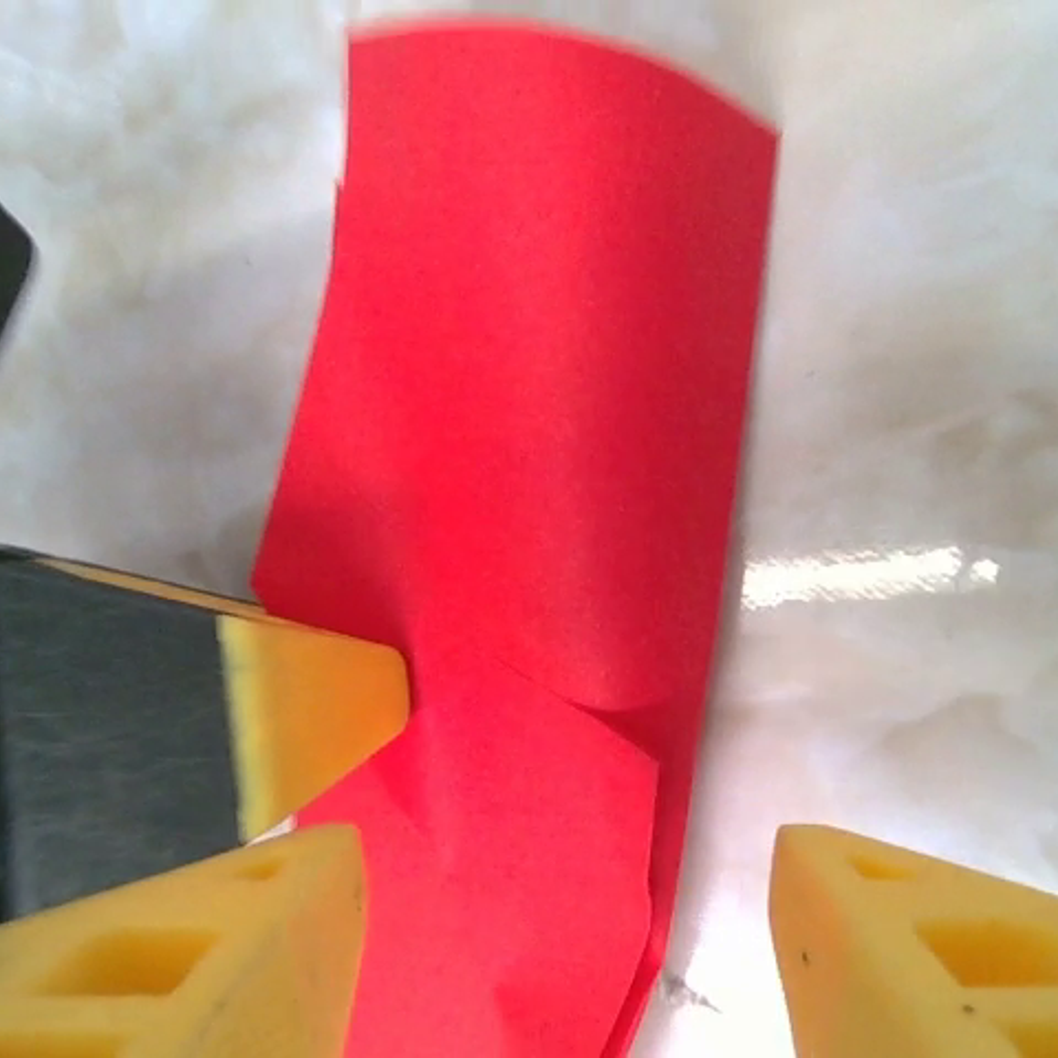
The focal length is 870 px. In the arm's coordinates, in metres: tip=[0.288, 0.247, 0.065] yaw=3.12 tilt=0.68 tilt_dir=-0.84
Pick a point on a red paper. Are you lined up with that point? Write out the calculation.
Red paper: pixel (523, 441)
Where the gripper would land if lowered vertically: (734, 758)
Error right in the image ≈ -0.033 m
Error up in the image ≈ 0.054 m
Image right, in the arm's axes = (cos(yaw), sin(yaw)) = (cos(3.12), sin(3.12)) = (-1.000, 0.022)
Image up, in the arm's axes = (-sin(yaw), cos(yaw)) = (-0.022, -1.000)
Move = error right × image right + error up × image up = -0.033 × (-1.000, 0.022) + 0.054 × (-0.022, -1.000) = (0.032, -0.055) m
New position = tip + move = (0.288, 0.247) + (0.032, -0.055) = (0.320, 0.192) m
Distance to move = √(0.032² + (-0.055)²) = 0.064 m
Lined up (within 0.02 m)? 0.064 ≥ 0.02, so no
